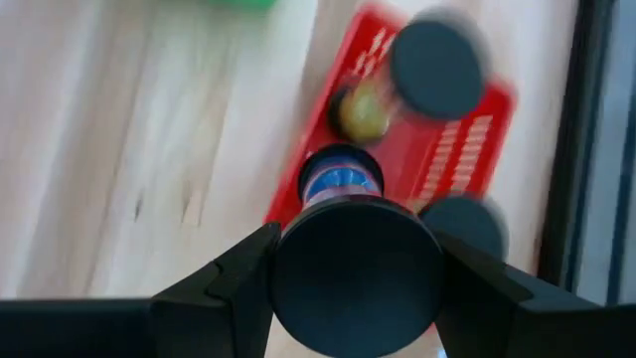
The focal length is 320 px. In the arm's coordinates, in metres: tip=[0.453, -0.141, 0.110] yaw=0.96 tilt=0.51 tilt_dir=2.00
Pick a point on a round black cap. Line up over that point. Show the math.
Round black cap: pixel (356, 277)
Going straight down, the gripper lands at: (349, 235)
Offset right in the picture ≈ -0.008 m, ignoring height (the point only appears right of the landing spot because of the viewpoint)
Offset up in the picture ≈ -0.008 m
Picture right, in the arm's axes = (cos(yaw), sin(yaw)) = (cos(0.96), sin(0.96)) = (0.574, 0.819)
Picture up, in the arm's axes = (-sin(yaw), cos(yaw)) = (-0.819, 0.574)
Move = offset right · picture right + offset up · picture up = -0.008 · (0.574, 0.819) + (-0.008) · (-0.819, 0.574) = (0.002, -0.011) m
Target = tip + move = (0.453, -0.141) + (0.002, -0.011) = (0.455, -0.152) m
Length of the move = √(0.002² + (-0.011)²) = 0.011 m
Lined up to begin with (within 0.02 m)? 0.011 < 0.02, so yes
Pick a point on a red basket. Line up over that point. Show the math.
Red basket: pixel (435, 157)
Going straight down, the gripper lands at: (349, 235)
Offset right in the picture ≈ 0.113 m
Offset up in the picture ≈ 0.048 m
Picture right, in the arm's axes = (cos(yaw), sin(yaw)) = (cos(0.96), sin(0.96)) = (0.574, 0.819)
Picture up, in the arm's axes = (-sin(yaw), cos(yaw)) = (-0.819, 0.574)
Move = offset right · picture right + offset up · picture up = 0.113 · (0.574, 0.819) + 0.048 · (-0.819, 0.574) = (0.026, 0.120) m
Target = tip + move = (0.453, -0.141) + (0.026, 0.120) = (0.479, -0.021) m
Length of the move = √(0.026² + 0.120²) = 0.123 m
Lined up to begin with (within 0.02 m)? 0.123 ≥ 0.02, so no
